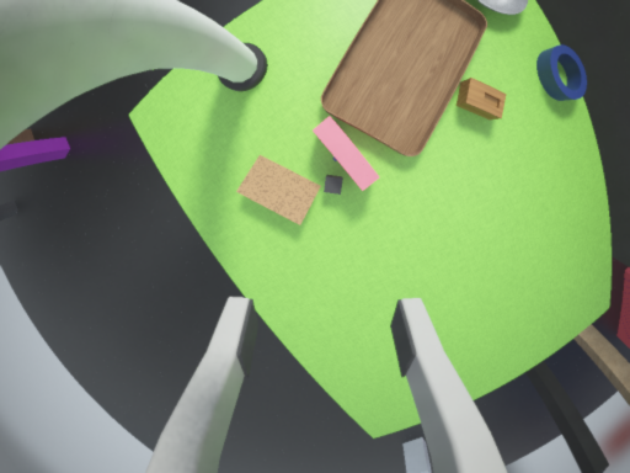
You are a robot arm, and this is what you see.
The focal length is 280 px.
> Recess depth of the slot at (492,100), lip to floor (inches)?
0.3 inches
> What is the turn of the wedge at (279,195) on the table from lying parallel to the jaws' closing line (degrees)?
27 deg
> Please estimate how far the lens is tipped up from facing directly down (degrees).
20 deg
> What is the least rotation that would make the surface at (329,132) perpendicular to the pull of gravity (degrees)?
0 deg
